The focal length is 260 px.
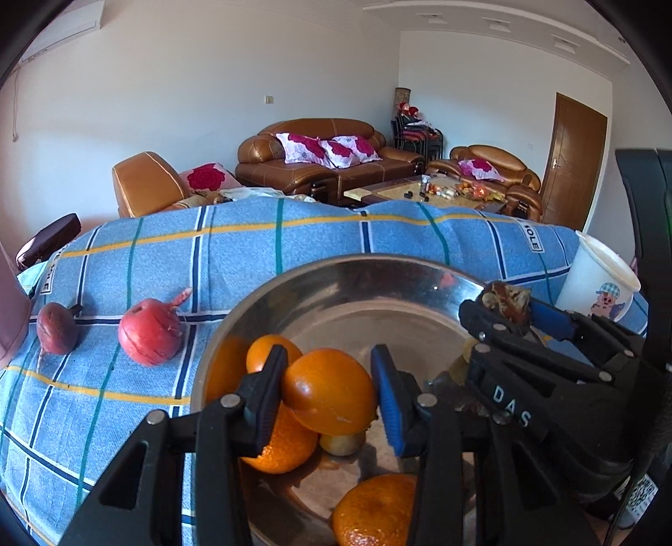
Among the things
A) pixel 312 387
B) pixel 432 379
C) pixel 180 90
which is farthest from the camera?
pixel 180 90

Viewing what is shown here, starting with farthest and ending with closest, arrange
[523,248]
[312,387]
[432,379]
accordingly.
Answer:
[523,248], [432,379], [312,387]

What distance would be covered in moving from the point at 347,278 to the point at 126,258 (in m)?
0.221

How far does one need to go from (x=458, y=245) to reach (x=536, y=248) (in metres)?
0.141

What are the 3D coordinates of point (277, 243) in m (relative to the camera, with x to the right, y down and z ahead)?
(-0.044, -0.038, 0.218)

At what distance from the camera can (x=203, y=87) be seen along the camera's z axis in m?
1.572

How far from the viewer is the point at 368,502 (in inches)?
3.04

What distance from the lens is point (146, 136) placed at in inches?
57.80

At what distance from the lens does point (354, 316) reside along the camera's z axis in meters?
0.208

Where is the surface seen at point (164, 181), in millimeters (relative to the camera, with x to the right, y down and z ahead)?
(-722, -465, 894)

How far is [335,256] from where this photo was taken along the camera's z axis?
215 millimetres

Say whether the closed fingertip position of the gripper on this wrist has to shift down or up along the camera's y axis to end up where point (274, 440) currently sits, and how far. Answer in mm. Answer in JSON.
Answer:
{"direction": "down", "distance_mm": 34}

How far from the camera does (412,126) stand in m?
3.055

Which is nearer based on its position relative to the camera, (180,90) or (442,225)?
(442,225)

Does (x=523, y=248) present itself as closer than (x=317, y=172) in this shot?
Yes

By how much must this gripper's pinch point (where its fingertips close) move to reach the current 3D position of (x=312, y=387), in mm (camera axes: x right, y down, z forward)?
(-6, 2, -41)

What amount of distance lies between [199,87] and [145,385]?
253.7cm

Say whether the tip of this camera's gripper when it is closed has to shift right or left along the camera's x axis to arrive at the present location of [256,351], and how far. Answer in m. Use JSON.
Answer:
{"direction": "left", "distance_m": 0.042}

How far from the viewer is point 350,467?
118 mm

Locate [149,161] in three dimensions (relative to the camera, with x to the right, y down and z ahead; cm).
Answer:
(-86.2, -60.5, 90.4)

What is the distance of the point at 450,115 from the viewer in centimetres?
299.0

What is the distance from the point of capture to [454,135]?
122.77 inches

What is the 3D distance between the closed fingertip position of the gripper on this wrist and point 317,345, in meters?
0.058

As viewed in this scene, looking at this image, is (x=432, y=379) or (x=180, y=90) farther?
(x=180, y=90)

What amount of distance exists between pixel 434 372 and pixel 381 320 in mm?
61

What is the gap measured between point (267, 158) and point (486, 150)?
9.509ft

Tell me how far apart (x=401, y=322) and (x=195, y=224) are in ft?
0.690
